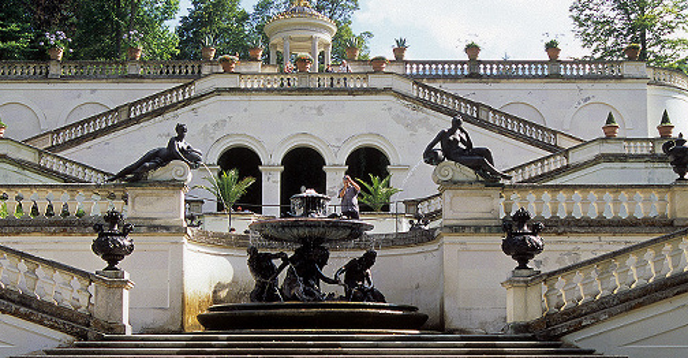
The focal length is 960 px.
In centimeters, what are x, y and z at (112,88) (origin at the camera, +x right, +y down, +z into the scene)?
(-897, -352, 3700)

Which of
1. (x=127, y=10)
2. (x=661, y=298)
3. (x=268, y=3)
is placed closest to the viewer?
(x=661, y=298)

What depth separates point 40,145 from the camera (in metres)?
29.3

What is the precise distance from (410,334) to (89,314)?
4.65m

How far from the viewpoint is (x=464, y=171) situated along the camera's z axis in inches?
659

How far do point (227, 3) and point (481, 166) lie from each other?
4214cm

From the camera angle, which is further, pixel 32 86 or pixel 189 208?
pixel 32 86

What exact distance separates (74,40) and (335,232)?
1327 inches

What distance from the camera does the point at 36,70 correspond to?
3723 cm

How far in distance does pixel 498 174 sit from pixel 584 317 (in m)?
3.81

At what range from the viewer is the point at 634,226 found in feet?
54.7

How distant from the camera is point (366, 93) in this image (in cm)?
3046

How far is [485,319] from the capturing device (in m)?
16.3

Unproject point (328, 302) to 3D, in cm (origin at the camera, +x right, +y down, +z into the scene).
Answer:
(-25, 198, 1537)

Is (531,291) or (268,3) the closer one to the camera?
(531,291)

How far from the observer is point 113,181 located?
679 inches

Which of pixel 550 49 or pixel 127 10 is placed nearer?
pixel 550 49

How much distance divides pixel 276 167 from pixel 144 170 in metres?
13.8

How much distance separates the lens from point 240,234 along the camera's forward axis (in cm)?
1863

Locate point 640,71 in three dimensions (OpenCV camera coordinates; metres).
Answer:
(11.20, -4.04, 36.61)

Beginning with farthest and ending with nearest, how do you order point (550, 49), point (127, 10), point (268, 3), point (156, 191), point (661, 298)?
point (268, 3)
point (127, 10)
point (550, 49)
point (156, 191)
point (661, 298)

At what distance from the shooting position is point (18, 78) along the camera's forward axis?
121 feet

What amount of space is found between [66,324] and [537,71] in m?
26.4
